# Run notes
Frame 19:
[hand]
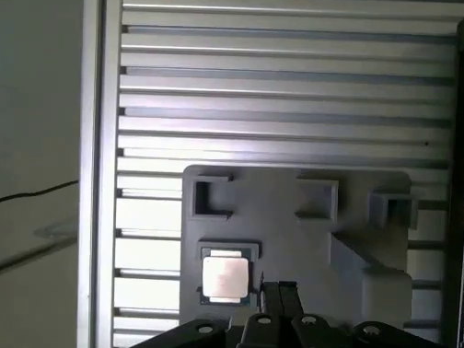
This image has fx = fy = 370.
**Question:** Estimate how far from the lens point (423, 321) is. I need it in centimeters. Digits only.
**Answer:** 34.2

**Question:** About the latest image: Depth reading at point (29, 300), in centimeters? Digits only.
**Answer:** 124.0

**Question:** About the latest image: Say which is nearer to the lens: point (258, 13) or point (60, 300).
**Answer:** point (258, 13)

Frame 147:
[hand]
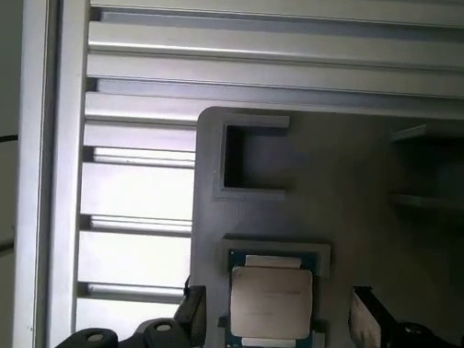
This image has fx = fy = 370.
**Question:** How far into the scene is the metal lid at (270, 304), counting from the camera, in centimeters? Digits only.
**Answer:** 18.6

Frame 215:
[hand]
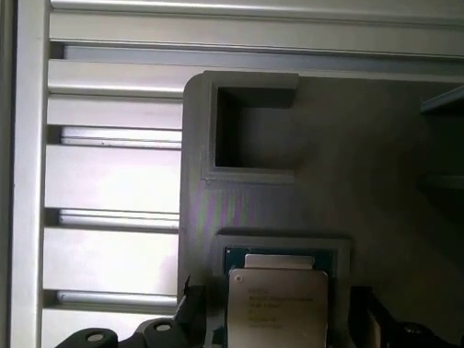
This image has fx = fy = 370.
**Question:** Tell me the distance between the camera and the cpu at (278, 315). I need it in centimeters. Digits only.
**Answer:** 15.0

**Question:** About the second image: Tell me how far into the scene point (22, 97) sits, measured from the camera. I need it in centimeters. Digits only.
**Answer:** 21.4

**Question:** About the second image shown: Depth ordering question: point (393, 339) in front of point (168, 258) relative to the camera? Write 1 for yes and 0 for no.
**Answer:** 1

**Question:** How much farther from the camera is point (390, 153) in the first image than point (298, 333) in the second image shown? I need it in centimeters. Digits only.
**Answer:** 15.8

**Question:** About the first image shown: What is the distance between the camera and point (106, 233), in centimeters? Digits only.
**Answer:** 36.3

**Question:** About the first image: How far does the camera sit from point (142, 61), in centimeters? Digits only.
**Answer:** 36.0

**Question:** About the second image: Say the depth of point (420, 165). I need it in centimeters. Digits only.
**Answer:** 19.5

